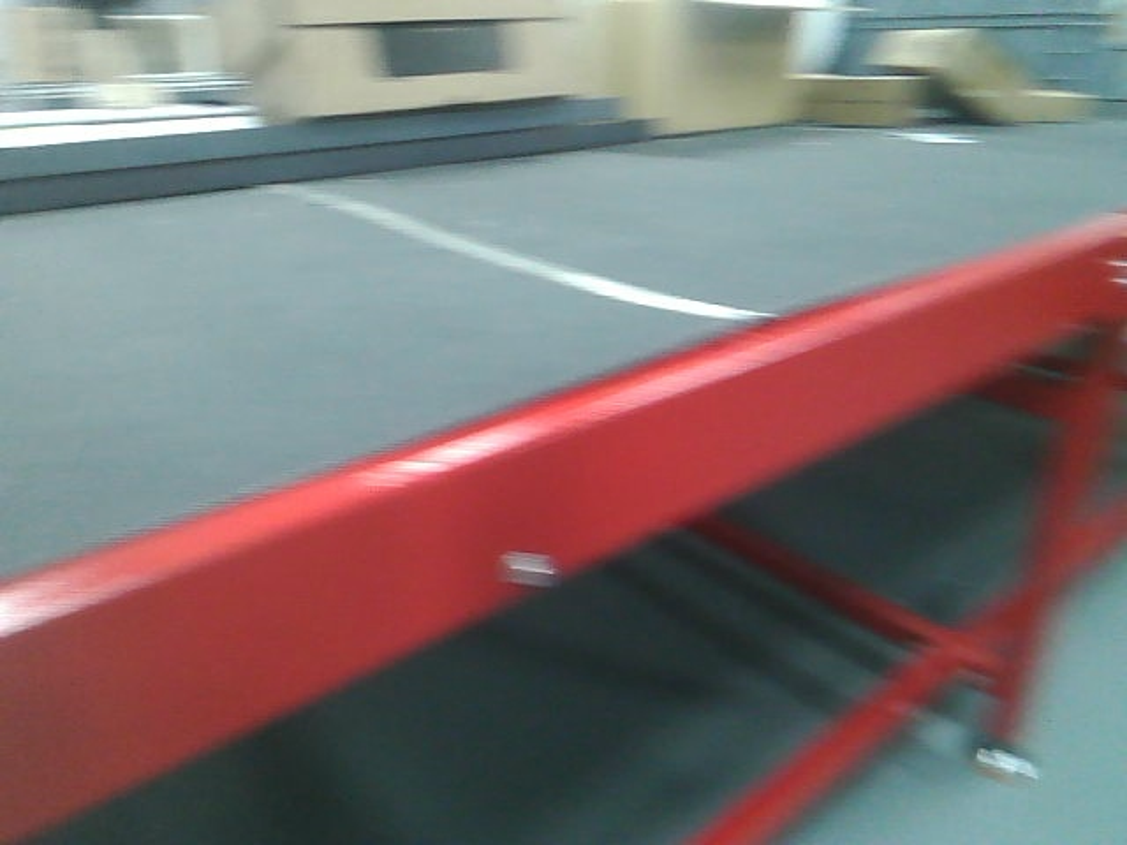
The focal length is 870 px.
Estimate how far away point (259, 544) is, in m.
0.37
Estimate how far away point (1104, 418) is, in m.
1.01
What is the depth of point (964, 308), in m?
0.71
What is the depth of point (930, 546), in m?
1.73
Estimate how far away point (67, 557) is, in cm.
35.0
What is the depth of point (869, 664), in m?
1.44
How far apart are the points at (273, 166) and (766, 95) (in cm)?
111.8
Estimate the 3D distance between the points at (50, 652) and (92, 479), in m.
0.11
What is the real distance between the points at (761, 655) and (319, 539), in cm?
123.1
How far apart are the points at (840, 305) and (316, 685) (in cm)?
46.1
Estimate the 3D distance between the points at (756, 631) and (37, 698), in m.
1.34
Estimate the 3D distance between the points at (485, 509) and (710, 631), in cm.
118.8
